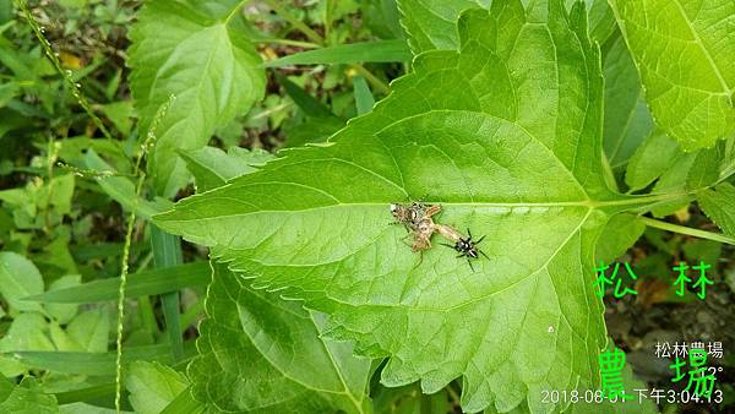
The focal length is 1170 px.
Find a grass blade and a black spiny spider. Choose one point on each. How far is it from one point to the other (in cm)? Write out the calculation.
Grass blade: pixel (134, 284), depth ≈ 39.9 cm
Black spiny spider: pixel (468, 248), depth ≈ 31.5 cm
Gap in the image plane ≈ 10.8 cm
Depth gap = 39.9 − 31.5 = 8.4 cm
Straight-line distance = √(gap in the image plane² + depth gap²) = √(10.8² + 8.4²) = 13.7 cm
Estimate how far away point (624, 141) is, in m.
0.400
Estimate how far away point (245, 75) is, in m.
0.415
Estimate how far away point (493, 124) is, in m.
0.311
